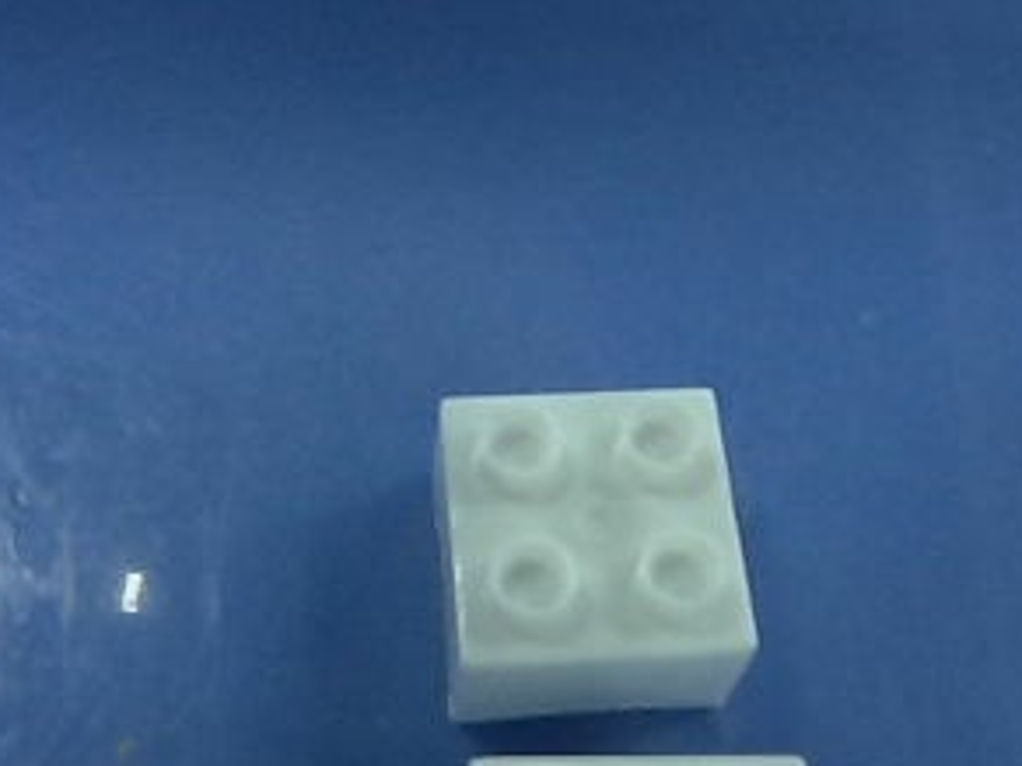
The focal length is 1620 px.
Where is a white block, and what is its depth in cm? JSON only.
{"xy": [600, 596], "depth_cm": 17.3}
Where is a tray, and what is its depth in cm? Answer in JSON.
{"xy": [173, 26], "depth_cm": 23.3}
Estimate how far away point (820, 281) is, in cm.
22.1
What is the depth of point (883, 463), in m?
0.21
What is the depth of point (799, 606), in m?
0.20
